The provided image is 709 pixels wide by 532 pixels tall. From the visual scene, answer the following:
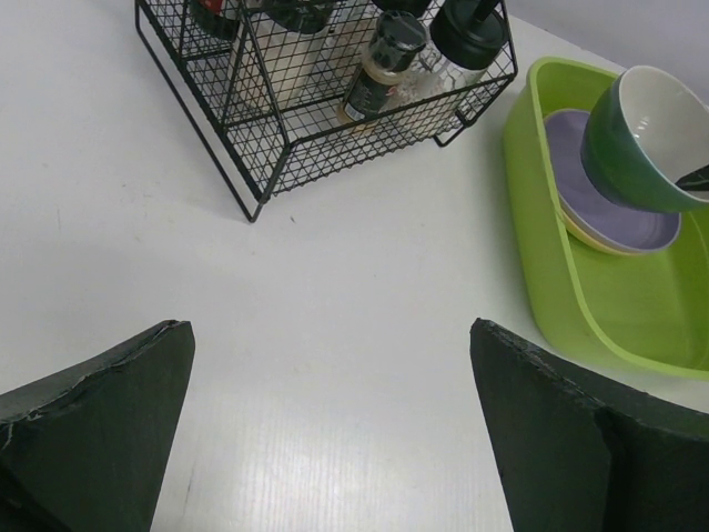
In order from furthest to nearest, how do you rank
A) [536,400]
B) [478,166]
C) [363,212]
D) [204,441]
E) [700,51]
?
[700,51], [478,166], [363,212], [204,441], [536,400]

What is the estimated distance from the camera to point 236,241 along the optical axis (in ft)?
1.313

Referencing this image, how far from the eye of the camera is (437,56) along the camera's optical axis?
0.408m

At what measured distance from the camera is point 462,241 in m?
0.496

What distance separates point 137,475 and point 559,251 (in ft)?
1.348

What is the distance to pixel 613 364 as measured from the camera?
432 millimetres

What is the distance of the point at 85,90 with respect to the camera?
40.1 centimetres

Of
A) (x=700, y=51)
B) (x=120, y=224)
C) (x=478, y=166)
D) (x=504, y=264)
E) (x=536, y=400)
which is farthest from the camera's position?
(x=700, y=51)

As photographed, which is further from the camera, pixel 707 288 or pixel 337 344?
pixel 707 288

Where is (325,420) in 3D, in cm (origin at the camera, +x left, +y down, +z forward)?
(2.3, 11.9, 37.1)

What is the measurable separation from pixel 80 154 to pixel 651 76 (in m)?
0.563

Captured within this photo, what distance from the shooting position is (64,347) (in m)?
0.320

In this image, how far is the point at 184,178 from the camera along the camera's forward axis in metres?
0.405

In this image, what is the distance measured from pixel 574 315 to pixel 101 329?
14.99 inches

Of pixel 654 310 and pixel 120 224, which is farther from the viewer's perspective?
pixel 654 310

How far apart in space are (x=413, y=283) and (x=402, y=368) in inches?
3.21

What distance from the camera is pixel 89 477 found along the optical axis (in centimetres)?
8.6

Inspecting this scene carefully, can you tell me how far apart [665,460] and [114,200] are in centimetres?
39.5

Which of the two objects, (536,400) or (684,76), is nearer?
(536,400)

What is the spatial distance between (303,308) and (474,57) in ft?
0.823

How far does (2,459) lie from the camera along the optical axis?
64 millimetres

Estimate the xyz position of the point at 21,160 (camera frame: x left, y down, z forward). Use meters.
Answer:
(0.257, -0.081, 0.358)

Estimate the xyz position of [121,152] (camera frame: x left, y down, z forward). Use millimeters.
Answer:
(194, -94, 392)
